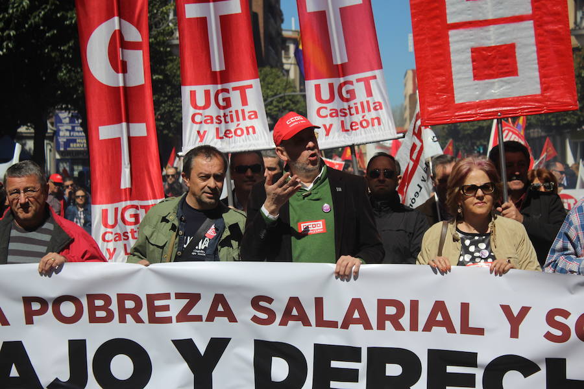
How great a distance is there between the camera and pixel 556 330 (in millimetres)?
3330

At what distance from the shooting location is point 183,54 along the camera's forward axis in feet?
17.4

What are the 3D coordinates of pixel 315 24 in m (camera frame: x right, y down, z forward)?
(0.19, -1.40, 5.50)

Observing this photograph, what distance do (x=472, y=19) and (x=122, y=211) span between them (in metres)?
2.86

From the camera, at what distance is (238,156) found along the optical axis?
17.2 ft

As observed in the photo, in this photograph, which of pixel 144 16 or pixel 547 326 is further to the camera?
pixel 144 16

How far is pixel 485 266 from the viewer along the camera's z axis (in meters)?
3.39

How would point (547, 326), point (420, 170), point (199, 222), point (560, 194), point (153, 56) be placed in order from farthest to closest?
point (153, 56), point (560, 194), point (420, 170), point (199, 222), point (547, 326)

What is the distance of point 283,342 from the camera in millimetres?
3535

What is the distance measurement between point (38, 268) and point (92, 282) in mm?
298

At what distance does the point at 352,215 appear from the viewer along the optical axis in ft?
11.9

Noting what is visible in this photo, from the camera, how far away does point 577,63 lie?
3447cm

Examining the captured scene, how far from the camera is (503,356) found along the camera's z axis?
11.0 ft

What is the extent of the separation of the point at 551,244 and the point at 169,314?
7.44ft

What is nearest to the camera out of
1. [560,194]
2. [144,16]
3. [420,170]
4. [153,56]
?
[144,16]

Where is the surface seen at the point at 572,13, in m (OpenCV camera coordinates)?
(20.01, -12.89, 47.88)

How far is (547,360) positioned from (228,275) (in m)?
1.67

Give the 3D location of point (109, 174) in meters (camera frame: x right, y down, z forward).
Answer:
(-1.39, -0.16, 5.10)

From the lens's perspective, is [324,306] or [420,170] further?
[420,170]

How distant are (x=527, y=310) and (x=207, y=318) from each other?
1.65 metres

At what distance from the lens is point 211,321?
359cm

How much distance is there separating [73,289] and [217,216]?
915 mm

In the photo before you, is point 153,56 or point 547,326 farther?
point 153,56
